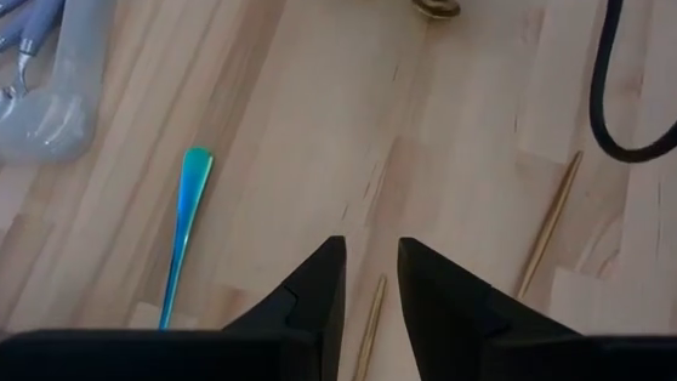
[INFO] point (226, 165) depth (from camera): 27.7 centimetres.
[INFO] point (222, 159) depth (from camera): 27.8 centimetres.
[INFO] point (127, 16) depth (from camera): 29.2 centimetres.
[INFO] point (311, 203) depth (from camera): 27.8 centimetres.
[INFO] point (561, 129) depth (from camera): 30.9 centimetres.
